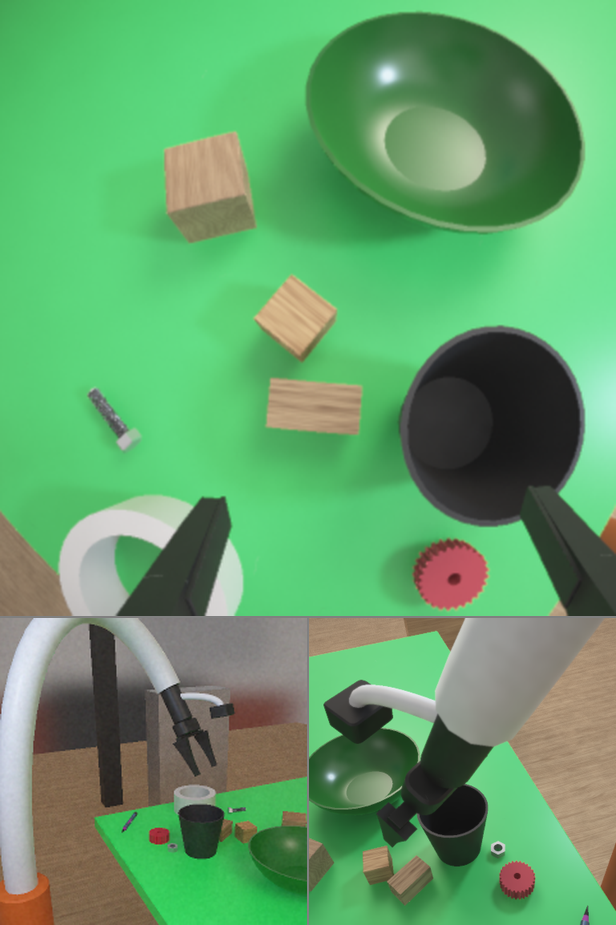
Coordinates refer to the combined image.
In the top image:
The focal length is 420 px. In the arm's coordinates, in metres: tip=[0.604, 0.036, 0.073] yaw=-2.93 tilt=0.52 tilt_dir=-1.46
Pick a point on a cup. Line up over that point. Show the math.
Cup: pixel (492, 423)
Spot straight below the gripper: (347, 454)
Gap right in the image: about 0.091 m
Gap up in the image: about 0.015 m
Image right, in the arm's axes = (cos(yaw), sin(yaw)) = (cos(-2.93), sin(-2.93)) = (-0.978, -0.210)
Image up, in the arm's axes = (-sin(yaw), cos(yaw)) = (0.210, -0.978)
Move = gap right * image right + gap up * image up = 0.091 * (-0.978, -0.210) + 0.015 * (0.210, -0.978) = (-0.086, -0.034) m
Target = tip + move = (0.604, 0.036) + (-0.086, -0.034) = (0.518, 0.002) m
Length of the move = sqrt((-0.086)^2 + (-0.034)^2) = 0.092 m
Lined up already (within 0.02 m)? 0.092 >= 0.02, so no
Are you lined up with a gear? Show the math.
Gear: pixel (446, 564)
Spot straight below the gripper: (347, 454)
Gap right in the image: about 0.056 m
Gap up in the image: about -0.069 m
Image right, in the arm's axes = (cos(yaw), sin(yaw)) = (cos(-2.93), sin(-2.93)) = (-0.978, -0.210)
Image up, in the arm's axes = (-sin(yaw), cos(yaw)) = (0.210, -0.978)
Move = gap right * image right + gap up * image up = 0.056 * (-0.978, -0.210) + (-0.069) * (0.210, -0.978) = (-0.069, 0.056) m
Target = tip + move = (0.604, 0.036) + (-0.069, 0.056) = (0.535, 0.092) m
Length of the move = sqrt((-0.069)^2 + 0.056^2) = 0.089 m
Lined up (within 0.02 m)? 0.089 >= 0.02, so no
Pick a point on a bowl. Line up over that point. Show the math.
Bowl: pixel (446, 122)
Spot straight below the gripper: (347, 454)
Gap right in the image: about 0.080 m
Gap up in the image: about 0.240 m
Image right, in the arm's axes = (cos(yaw), sin(yaw)) = (cos(-2.93), sin(-2.93)) = (-0.978, -0.210)
Image up, in the arm's axes = (-sin(yaw), cos(yaw)) = (0.210, -0.978)
Move = gap right * image right + gap up * image up = 0.080 * (-0.978, -0.210) + 0.240 * (0.210, -0.978) = (-0.028, -0.252) m
Target = tip + move = (0.604, 0.036) + (-0.028, -0.252) = (0.576, -0.216) m
Length of the move = sqrt((-0.028)^2 + (-0.252)^2) = 0.254 m
Lined up already (within 0.02 m)? 0.254 >= 0.02, so no
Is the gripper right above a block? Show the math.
Block: pixel (313, 406)
Spot straight below the gripper: (347, 454)
Gap right in the image: about -0.020 m
Gap up in the image: about 0.030 m
Image right, in the arm's axes = (cos(yaw), sin(yaw)) = (cos(-2.93), sin(-2.93)) = (-0.978, -0.210)
Image up, in the arm's axes = (-sin(yaw), cos(yaw)) = (0.210, -0.978)
Move = gap right * image right + gap up * image up = -0.020 * (-0.978, -0.210) + 0.030 * (0.210, -0.978) = (0.026, -0.025) m
Target = tip + move = (0.604, 0.036) + (0.026, -0.025) = (0.630, 0.011) m
Length of the move = sqrt(0.026^2 + (-0.025)^2) = 0.036 m
Lined up (within 0.02 m)? 0.036 >= 0.02, so no
